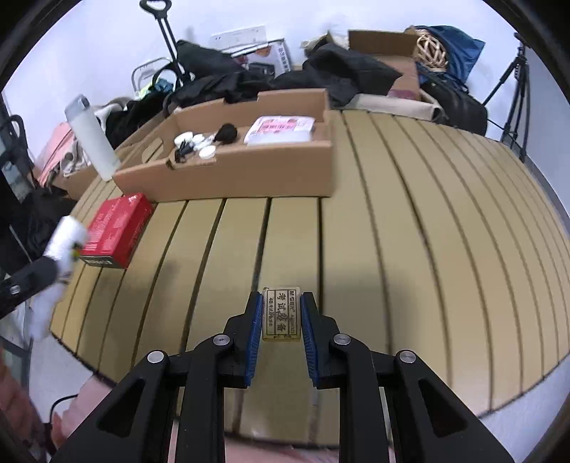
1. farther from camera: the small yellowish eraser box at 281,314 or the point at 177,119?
The point at 177,119
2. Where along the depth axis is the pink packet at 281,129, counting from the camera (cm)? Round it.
~32 centimetres
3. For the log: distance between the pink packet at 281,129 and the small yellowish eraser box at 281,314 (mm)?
~302 millimetres
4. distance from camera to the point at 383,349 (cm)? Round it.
~15 centimetres
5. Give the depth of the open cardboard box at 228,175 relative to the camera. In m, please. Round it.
~0.23 metres
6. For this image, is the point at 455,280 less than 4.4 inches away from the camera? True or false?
False
